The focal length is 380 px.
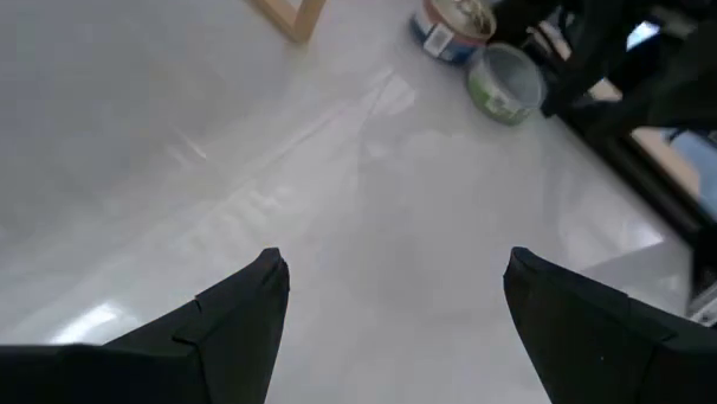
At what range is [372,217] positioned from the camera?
28.6 centimetres

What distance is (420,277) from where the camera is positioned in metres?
0.280

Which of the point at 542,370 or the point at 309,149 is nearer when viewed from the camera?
the point at 542,370

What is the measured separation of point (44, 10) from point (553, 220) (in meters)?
0.440

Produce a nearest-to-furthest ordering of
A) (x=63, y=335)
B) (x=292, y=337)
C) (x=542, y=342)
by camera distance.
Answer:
(x=542, y=342) < (x=63, y=335) < (x=292, y=337)

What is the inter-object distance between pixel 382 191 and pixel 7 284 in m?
0.226

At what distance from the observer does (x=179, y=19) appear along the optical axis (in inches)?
11.52

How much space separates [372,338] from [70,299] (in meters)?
0.166

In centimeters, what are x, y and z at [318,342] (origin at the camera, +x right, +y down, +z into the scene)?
(-2.4, 8.4, 22.9)

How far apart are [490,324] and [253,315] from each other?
0.823 feet

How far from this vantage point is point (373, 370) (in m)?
0.235

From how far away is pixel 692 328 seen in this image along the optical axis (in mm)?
61

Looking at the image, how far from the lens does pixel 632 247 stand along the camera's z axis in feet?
1.349

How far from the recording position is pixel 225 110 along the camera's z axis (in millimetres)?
274

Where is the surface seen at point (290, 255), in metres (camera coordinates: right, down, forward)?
(-0.044, 0.034, 0.246)

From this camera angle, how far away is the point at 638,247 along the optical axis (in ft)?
1.367

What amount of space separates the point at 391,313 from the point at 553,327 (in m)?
0.183

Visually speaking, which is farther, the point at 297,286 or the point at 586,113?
the point at 586,113

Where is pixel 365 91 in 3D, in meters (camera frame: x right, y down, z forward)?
(0.006, -0.099, 0.344)

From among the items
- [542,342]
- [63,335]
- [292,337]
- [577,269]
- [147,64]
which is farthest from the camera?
[577,269]

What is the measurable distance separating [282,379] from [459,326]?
5.22 inches

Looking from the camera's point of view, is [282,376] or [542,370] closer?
[542,370]

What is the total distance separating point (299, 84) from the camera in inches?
12.39
